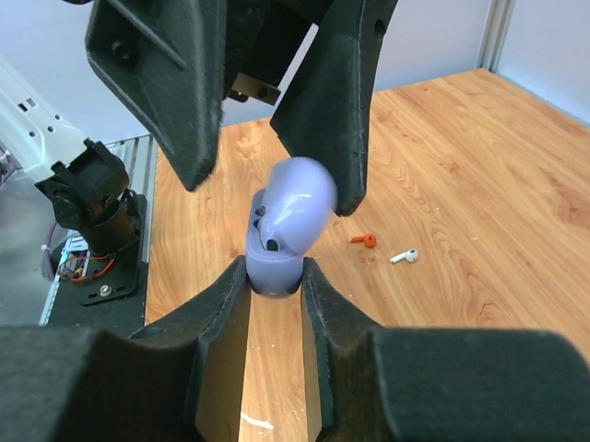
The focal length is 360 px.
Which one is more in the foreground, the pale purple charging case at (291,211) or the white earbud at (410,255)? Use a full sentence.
Comparing the pale purple charging case at (291,211) with the white earbud at (410,255), the nearer to the camera is the pale purple charging case.
